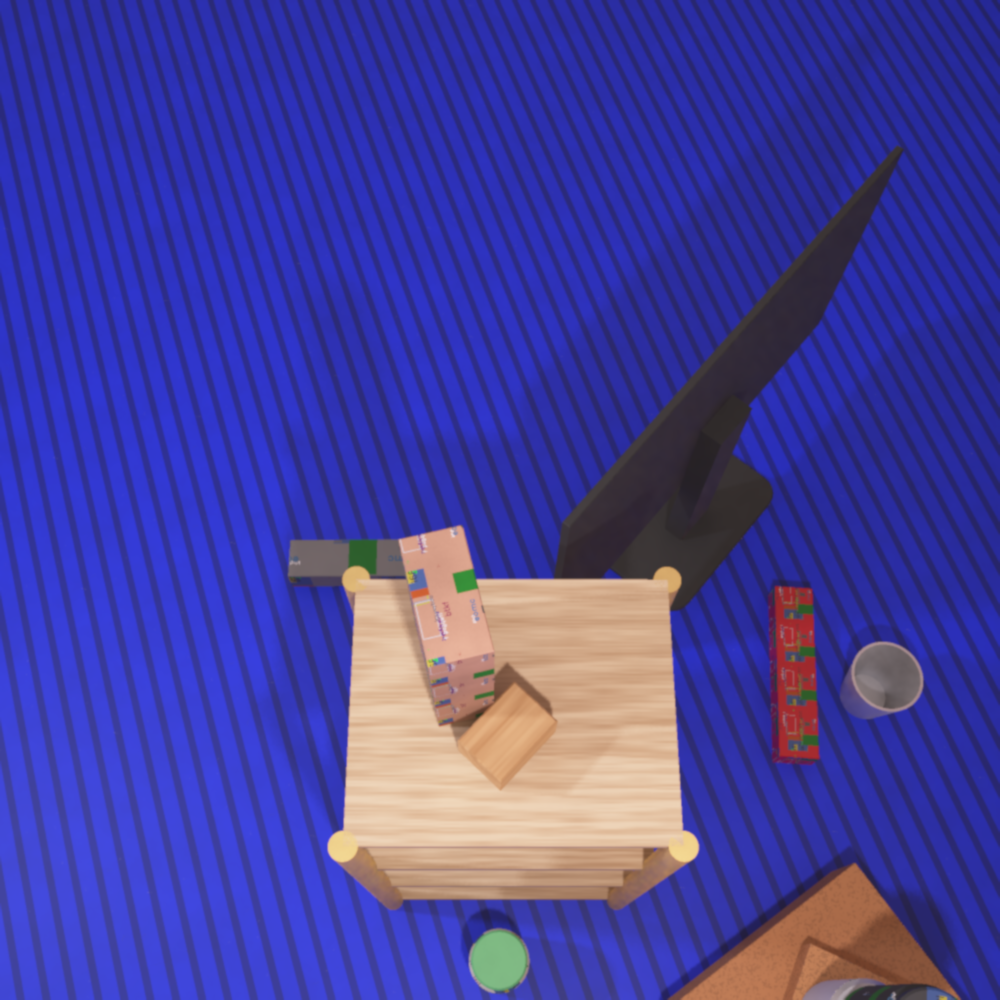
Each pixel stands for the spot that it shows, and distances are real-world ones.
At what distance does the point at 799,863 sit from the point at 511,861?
1.512 feet

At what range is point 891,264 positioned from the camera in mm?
1614

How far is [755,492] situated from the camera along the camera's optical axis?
146.8cm

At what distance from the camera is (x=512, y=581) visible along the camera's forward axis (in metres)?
0.920

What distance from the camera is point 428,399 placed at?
60.08 inches

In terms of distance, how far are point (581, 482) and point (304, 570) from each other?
0.362 m

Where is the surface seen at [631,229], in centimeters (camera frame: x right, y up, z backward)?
(18.3, 37.6, -163.3)

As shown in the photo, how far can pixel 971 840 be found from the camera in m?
1.314

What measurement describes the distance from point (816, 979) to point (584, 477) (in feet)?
2.084

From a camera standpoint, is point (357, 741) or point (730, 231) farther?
point (730, 231)

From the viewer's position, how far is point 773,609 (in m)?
1.390

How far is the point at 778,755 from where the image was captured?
1.317 metres

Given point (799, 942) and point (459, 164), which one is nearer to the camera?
point (799, 942)

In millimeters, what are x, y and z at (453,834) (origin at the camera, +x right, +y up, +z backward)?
(-33, -240, -844)

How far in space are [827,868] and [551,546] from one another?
0.483 metres

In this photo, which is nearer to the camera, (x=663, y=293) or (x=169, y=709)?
(x=169, y=709)

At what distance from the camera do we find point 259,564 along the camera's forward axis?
1435 millimetres
